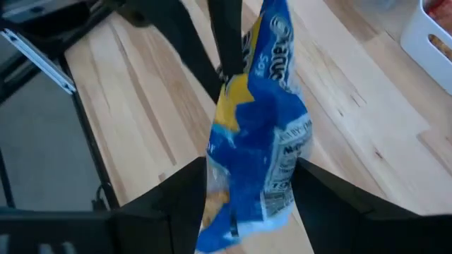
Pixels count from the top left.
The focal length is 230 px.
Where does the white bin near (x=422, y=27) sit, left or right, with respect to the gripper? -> Right.
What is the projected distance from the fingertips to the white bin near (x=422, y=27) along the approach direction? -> About 200 mm.
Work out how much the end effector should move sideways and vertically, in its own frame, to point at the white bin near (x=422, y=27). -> 221 mm to the right and 73 mm up.
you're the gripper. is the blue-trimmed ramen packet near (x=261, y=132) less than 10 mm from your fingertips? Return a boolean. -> False
